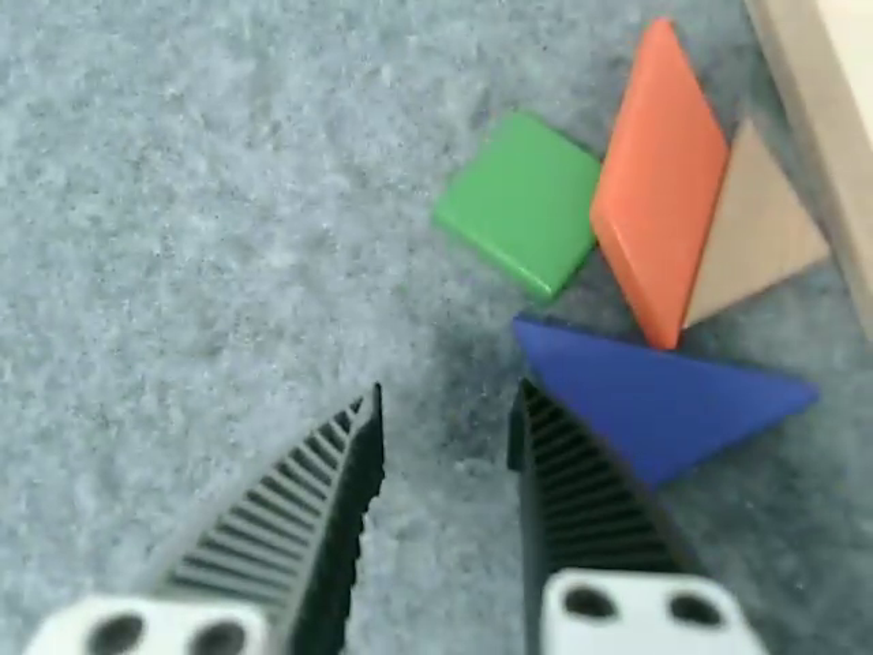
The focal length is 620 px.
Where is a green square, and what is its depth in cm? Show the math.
Pixel: (525, 205)
Endpoints: (474, 156), (594, 245)
Size in the image = √((594 - 474)² + (245 - 156)²) = 149 px
Actual size ≈ 3.2 cm
Depth = focal length · actual size / size in the image = 620 · 3.2 / 149 = 13.3 cm
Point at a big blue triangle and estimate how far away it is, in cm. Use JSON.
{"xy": [655, 401], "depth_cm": 12.2}
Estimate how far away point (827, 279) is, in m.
0.13
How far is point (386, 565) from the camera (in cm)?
14.0
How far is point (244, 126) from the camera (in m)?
0.17
